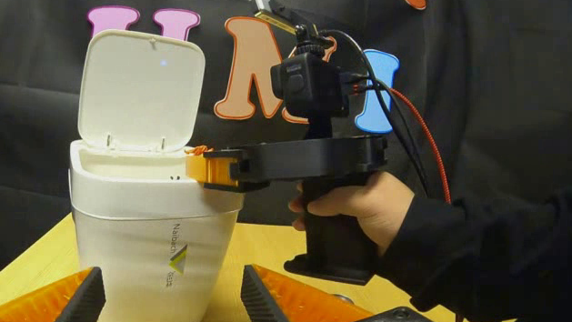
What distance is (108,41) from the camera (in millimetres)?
299

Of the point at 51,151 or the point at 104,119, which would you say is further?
the point at 51,151

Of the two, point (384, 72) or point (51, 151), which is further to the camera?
point (384, 72)

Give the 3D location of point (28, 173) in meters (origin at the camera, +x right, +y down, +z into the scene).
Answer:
(-0.702, 0.061, 0.565)

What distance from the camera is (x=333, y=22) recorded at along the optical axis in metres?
0.76

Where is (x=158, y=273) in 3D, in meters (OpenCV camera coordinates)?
(-0.130, 0.148, 0.278)

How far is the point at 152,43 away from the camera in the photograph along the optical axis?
0.34 meters

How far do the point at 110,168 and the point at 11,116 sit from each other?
1.684 ft

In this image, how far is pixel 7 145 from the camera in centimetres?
51.7

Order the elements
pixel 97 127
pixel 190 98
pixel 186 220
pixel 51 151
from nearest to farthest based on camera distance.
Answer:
pixel 186 220 → pixel 97 127 → pixel 190 98 → pixel 51 151

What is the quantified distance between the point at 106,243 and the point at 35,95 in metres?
0.64

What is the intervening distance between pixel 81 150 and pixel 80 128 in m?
0.04

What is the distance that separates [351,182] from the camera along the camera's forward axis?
213mm

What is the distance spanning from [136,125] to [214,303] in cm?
36.3

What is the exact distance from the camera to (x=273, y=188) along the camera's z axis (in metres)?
0.84

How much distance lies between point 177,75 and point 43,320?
403mm

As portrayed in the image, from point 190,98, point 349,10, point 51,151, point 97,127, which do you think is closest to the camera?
point 97,127

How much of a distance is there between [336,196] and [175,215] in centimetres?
15.6

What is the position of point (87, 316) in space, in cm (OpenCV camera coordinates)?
(-8.1, 8.8, 9.3)

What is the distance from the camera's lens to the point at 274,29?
699 mm

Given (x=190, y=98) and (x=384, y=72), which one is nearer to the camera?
(x=190, y=98)

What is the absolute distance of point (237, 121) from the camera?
743 millimetres

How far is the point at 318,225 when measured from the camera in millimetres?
229
